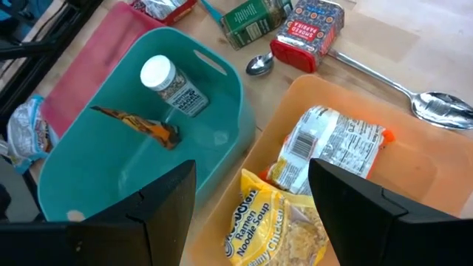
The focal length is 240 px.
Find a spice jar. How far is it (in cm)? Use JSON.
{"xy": [163, 77], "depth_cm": 29.1}
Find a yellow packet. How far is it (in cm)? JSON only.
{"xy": [276, 236], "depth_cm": 25.9}
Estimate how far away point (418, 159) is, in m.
0.270
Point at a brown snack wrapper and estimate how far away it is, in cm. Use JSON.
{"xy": [163, 131], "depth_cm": 33.7}
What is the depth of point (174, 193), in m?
0.076
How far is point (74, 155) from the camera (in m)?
0.311
